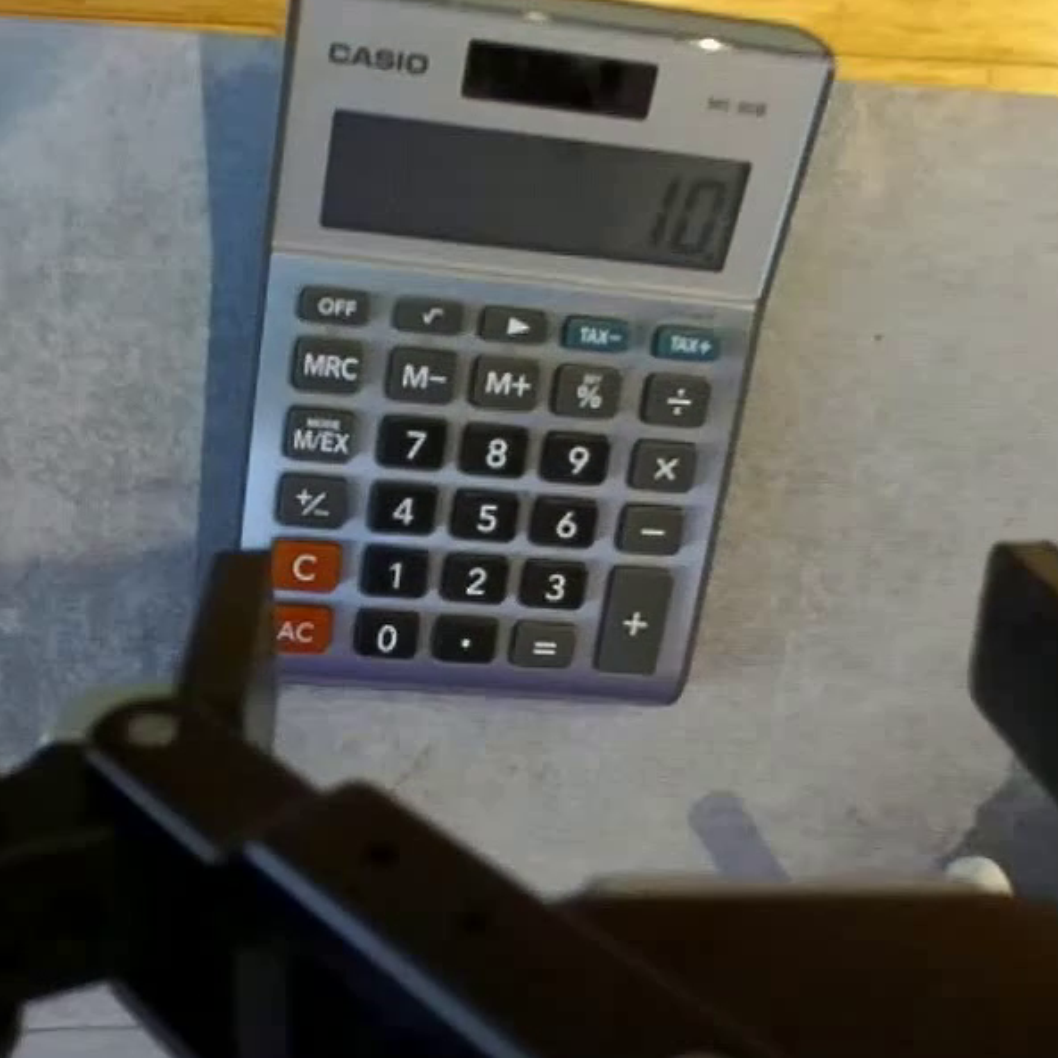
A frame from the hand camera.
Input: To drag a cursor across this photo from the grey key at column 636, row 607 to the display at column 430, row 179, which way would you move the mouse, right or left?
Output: left
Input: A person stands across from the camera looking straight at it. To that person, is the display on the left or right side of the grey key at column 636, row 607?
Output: right
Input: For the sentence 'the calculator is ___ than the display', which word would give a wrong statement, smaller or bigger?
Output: smaller
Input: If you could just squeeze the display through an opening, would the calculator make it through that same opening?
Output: no
